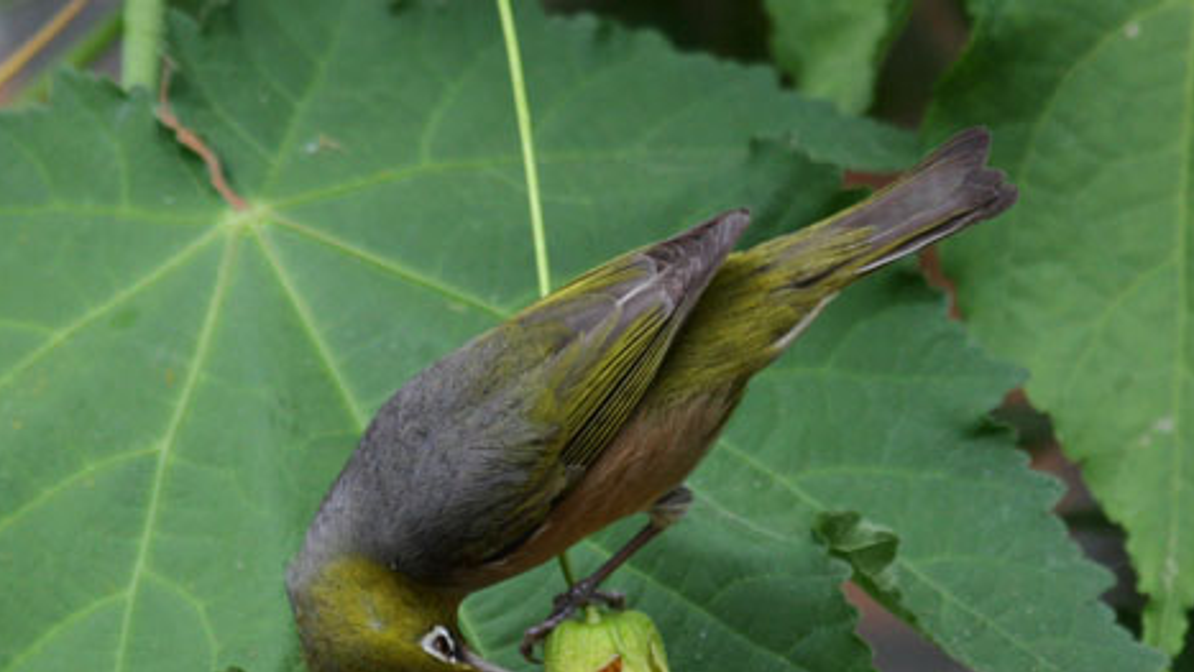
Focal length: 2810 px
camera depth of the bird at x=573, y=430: 394 millimetres
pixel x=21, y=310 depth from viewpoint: 434 millimetres
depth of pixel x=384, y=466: 393 millimetres
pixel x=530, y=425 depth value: 391 millimetres
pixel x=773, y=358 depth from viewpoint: 417 millimetres
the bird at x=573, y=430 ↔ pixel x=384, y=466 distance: 27 millimetres
